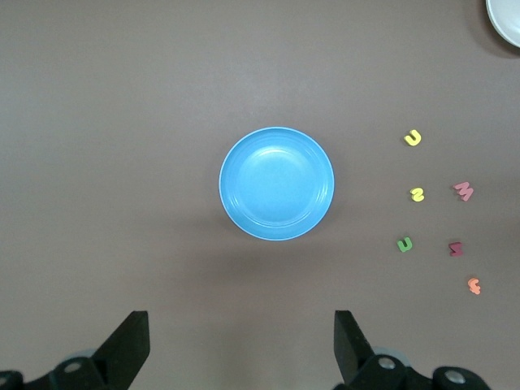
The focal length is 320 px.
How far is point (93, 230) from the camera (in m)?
0.578
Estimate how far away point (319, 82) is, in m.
0.539
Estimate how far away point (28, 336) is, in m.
0.611
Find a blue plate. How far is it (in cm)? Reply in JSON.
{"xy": [277, 175], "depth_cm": 55.9}
